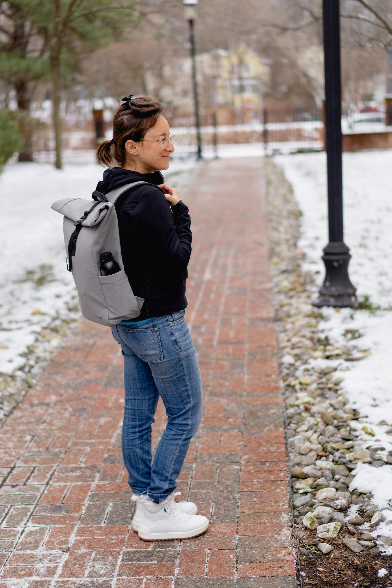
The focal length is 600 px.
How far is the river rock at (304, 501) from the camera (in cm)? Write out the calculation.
Endpoints: (293, 503), (312, 497)
Physical span ≈ 9.7 cm
Span in pixels = sqrt((312 - 293)^2 + (503 - 497)^2) = 20 px
Distance = focal length * physical span / span in pixels = 600 * 9.7 / 20 = 291.0 cm
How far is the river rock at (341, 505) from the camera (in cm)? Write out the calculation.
Endpoints: (330, 504), (349, 504)
Physical span ≈ 8.3 cm
Span in pixels = 349 - 330 = 19 px
Distance = focal length * physical span / span in pixels = 600 * 8.3 / 19 = 262.1 cm
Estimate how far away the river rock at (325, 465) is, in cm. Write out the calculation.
Endpoints: (314, 464), (334, 466)
Physical span ≈ 10.1 cm
Span in pixels = sqrt((334 - 314)^2 + (466 - 464)^2) = 20 px
Distance = focal length * physical span / span in pixels = 600 * 10.1 / 20 = 303.0 cm
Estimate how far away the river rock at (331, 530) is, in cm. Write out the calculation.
Endpoints: (316, 531), (342, 527)
Physical span ≈ 11.2 cm
Span in pixels = sqrt((342 - 316)^2 + (531 - 527)^2) = 26 px
Distance = focal length * physical span / span in pixels = 600 * 11.2 / 26 = 258.5 cm
